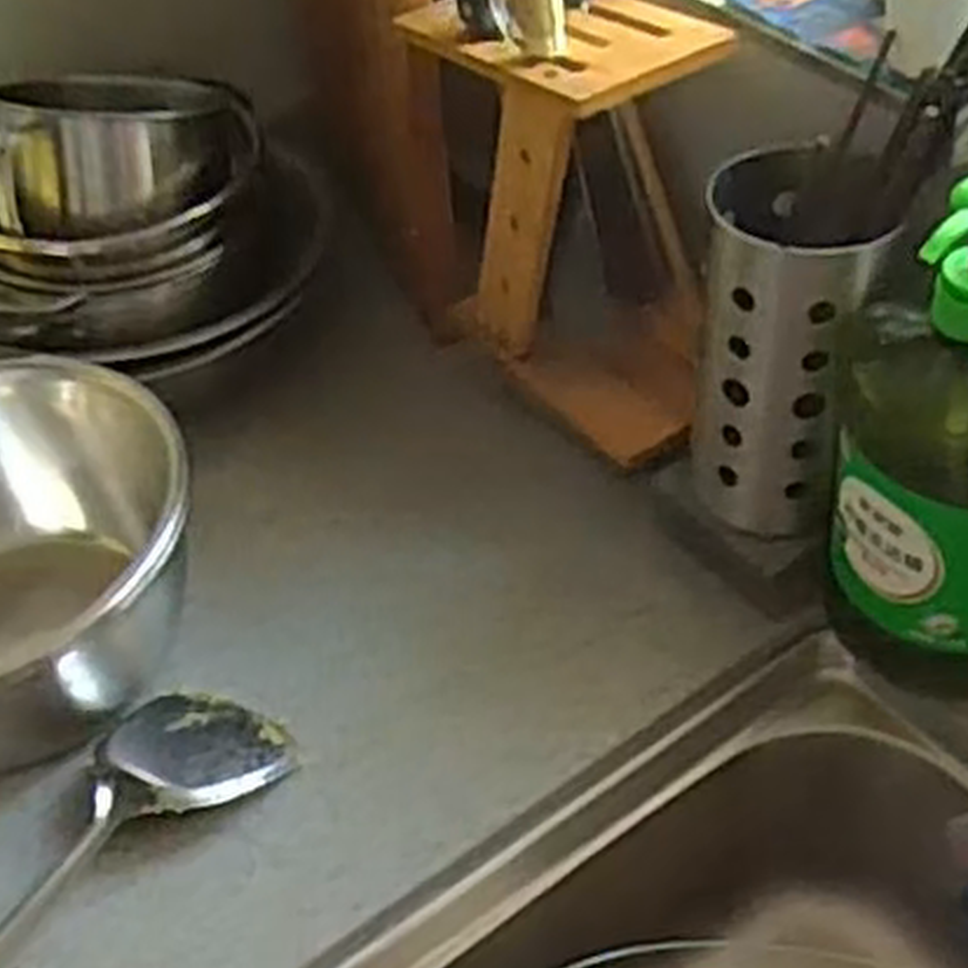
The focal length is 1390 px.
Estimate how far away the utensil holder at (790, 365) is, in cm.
72.0
